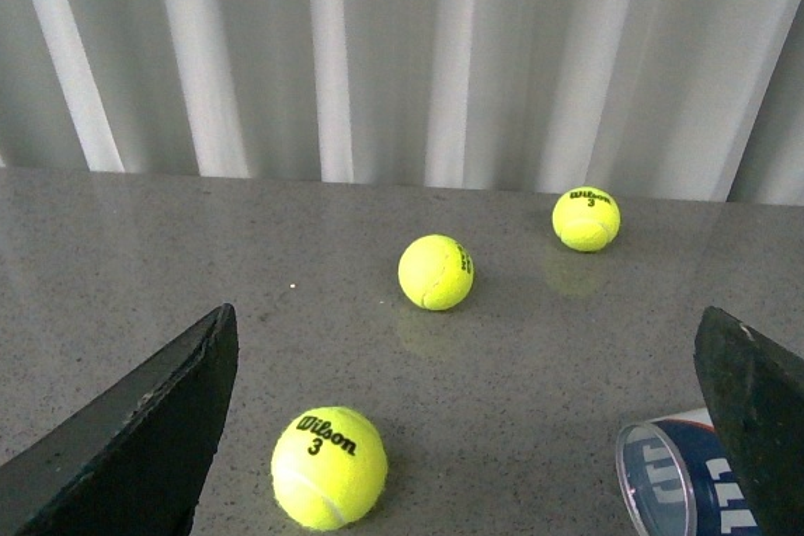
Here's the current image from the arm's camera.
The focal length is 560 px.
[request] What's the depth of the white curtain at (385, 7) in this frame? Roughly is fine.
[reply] 609 millimeters
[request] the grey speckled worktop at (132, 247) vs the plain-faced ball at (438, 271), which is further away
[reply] the grey speckled worktop
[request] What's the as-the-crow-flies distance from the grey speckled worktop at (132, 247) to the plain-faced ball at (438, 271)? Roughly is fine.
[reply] 319 millimeters
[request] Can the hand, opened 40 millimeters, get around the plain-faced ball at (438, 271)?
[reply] no
